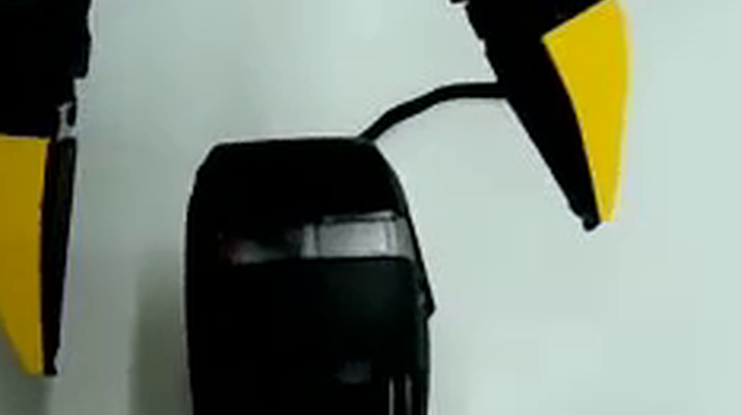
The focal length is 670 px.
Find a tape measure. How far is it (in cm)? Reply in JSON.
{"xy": [308, 362], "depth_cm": 11.0}
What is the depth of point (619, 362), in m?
0.194
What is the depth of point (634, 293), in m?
0.213
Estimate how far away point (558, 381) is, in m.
0.190
